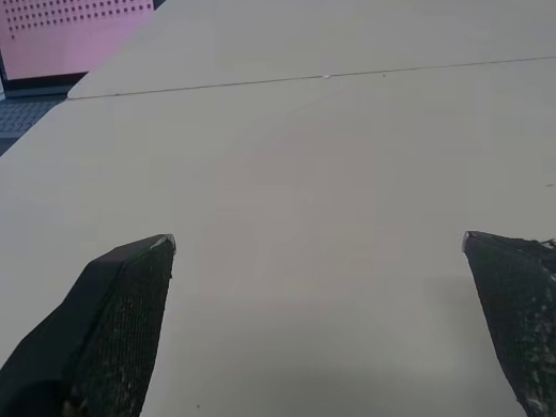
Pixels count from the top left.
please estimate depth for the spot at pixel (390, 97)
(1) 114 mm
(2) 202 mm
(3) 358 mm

2

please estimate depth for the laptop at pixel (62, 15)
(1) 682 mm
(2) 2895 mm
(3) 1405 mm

1

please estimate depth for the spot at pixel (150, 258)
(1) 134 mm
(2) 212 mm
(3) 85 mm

3

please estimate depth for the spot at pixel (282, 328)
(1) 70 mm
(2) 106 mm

2

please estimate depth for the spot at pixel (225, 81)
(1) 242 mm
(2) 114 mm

1

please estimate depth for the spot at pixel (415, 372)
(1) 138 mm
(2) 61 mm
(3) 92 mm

3

